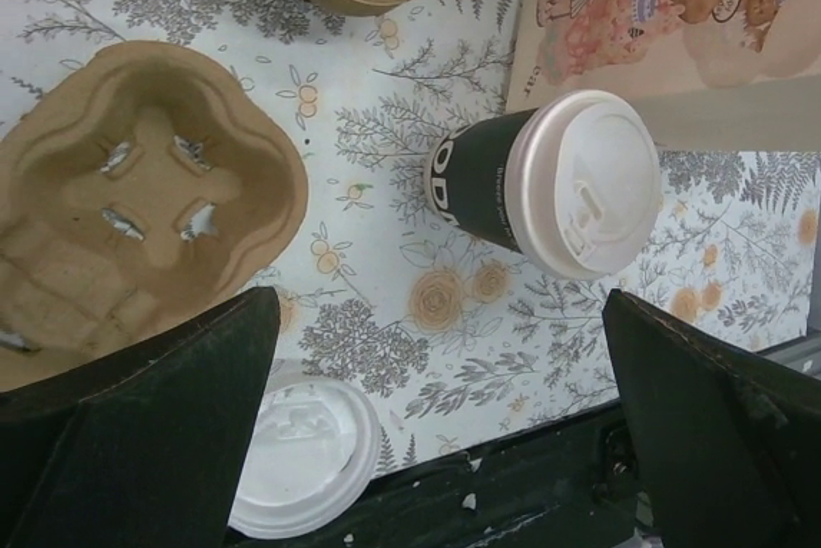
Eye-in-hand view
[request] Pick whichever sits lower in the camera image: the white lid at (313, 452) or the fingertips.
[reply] The white lid at (313, 452).
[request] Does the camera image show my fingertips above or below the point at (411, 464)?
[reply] Above.
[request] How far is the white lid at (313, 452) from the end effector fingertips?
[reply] Approximately 21.3 cm.
